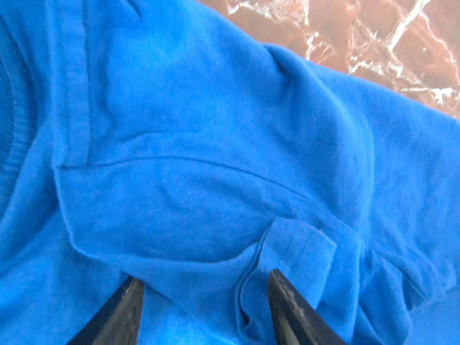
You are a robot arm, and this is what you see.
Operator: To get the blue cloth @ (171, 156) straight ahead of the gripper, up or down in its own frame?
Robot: Up.
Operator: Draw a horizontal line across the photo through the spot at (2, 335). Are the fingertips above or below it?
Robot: Above.
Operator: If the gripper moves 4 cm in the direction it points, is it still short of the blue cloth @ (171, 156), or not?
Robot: No.
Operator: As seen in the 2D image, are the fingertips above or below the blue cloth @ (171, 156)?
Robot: Below.
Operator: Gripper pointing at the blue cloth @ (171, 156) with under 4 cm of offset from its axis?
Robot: No.
